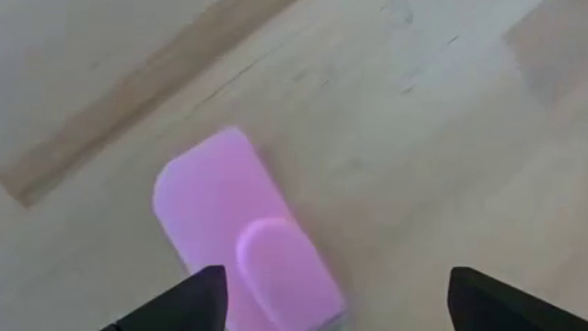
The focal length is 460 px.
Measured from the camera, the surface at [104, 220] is 12 centimetres away.
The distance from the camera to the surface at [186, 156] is 12 centimetres.
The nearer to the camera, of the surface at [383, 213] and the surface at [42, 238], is the surface at [42, 238].
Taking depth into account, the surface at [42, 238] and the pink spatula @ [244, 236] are 5 centimetres apart.
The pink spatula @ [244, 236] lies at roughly 12 centimetres from the camera.
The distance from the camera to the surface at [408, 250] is 14 centimetres.
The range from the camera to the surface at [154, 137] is 12 centimetres.
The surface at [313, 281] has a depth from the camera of 13 centimetres.
